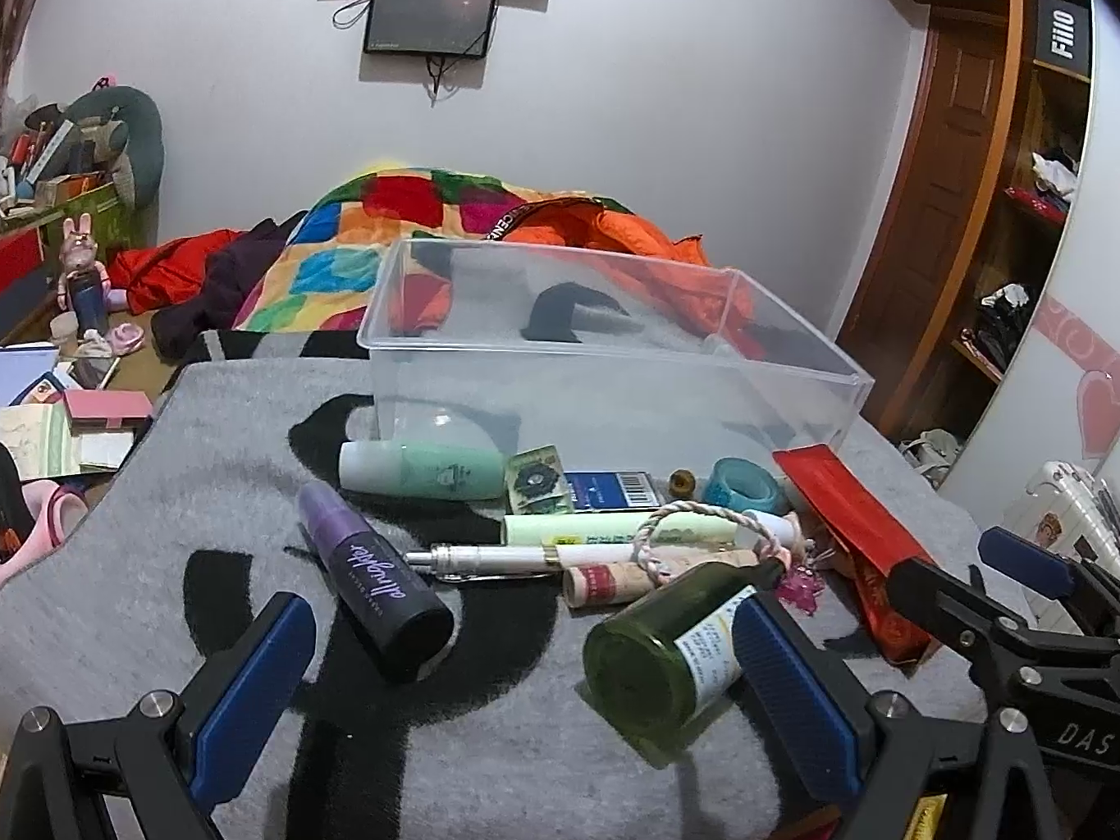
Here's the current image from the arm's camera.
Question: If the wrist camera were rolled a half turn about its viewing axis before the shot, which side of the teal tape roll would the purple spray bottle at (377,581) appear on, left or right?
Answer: right

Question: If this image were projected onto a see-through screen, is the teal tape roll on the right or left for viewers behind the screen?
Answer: left

